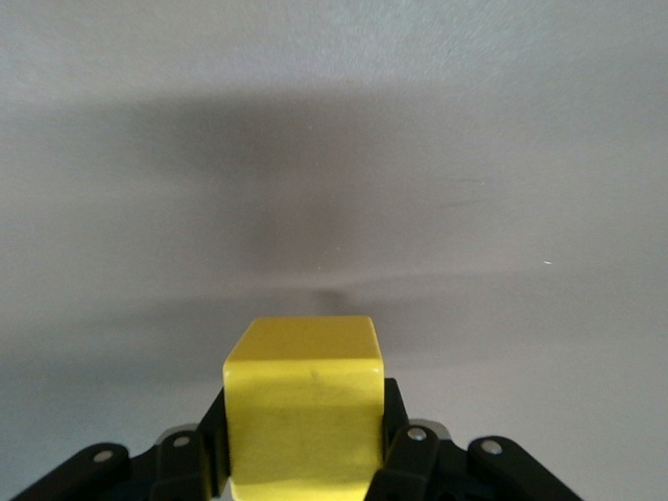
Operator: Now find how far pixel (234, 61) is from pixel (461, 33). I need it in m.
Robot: 0.087 metres
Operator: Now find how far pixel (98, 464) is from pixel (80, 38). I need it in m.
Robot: 0.149 metres
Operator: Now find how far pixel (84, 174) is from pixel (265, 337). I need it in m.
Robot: 0.109 metres
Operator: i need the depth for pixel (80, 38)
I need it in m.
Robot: 0.152 metres
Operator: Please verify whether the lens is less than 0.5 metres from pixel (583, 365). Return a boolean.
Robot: True
